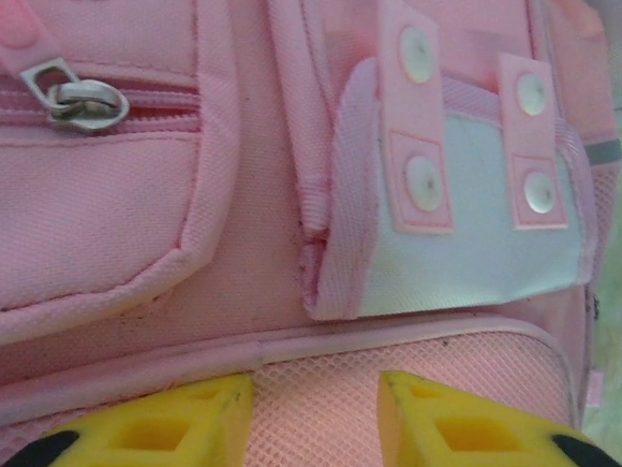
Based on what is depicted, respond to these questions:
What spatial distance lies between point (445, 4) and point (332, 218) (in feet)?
0.24

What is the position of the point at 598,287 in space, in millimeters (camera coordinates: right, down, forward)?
(210, 39, 307)

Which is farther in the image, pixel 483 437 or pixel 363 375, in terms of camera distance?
pixel 363 375

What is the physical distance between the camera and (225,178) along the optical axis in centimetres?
7.9

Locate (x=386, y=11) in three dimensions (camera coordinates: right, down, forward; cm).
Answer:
(1.7, -5.0, 9.5)

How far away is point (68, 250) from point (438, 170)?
0.08 m

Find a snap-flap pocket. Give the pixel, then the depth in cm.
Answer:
[469, 212], 10.9 cm

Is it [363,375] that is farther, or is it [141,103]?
[363,375]

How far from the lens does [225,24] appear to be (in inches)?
3.26

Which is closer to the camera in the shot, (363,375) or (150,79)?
(150,79)

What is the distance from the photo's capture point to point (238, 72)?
86 mm

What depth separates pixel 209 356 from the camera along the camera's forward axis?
81mm

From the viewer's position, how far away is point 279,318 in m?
0.09

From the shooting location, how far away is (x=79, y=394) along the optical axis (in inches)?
2.75

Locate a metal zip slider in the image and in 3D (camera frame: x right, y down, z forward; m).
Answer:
(75, 98), at (-0.039, -0.022, 0.069)

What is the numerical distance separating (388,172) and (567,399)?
9.7 centimetres

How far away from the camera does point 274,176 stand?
0.09 meters

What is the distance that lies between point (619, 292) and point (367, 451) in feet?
1.02

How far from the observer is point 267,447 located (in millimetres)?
87
